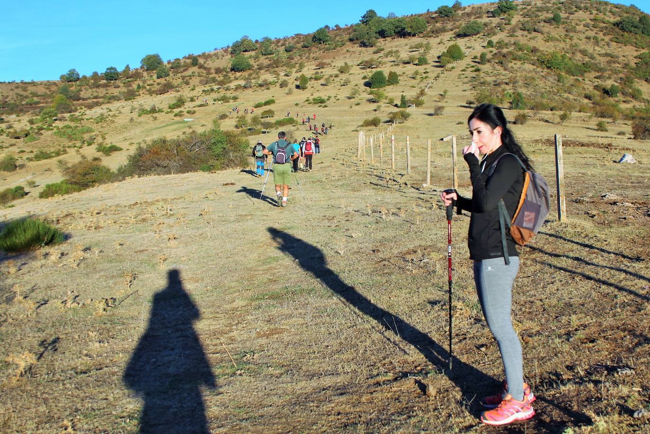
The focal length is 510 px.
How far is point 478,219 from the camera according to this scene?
3.24 m

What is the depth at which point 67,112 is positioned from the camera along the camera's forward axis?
7250cm

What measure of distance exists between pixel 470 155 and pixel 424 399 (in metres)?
1.89

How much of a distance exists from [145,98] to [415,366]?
8221 cm

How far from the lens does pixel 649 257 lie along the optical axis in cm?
684

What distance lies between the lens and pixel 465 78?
61438 millimetres

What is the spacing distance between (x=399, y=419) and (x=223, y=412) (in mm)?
1381

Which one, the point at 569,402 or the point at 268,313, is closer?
the point at 569,402

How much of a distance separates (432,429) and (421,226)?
683 cm

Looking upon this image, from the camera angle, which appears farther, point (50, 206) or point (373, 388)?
point (50, 206)

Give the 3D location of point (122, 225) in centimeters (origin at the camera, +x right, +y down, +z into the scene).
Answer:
(-531, 23, 1338)

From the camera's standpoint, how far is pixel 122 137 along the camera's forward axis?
54.8 m

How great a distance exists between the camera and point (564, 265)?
6.83m

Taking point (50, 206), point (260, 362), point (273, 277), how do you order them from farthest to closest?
point (50, 206) > point (273, 277) > point (260, 362)

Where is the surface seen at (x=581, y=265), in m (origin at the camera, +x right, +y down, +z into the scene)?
(3.39, 0.63, 6.75)

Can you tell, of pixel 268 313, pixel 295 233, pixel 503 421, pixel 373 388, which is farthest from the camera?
pixel 295 233

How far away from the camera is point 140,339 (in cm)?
585

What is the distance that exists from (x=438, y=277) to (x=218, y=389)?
3.59 m

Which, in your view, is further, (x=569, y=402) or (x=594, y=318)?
(x=594, y=318)

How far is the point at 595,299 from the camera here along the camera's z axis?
5555 mm

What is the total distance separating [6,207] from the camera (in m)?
25.4

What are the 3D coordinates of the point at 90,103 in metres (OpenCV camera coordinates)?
(-36.70, -17.63, 79.81)

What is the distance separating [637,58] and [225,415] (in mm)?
83621
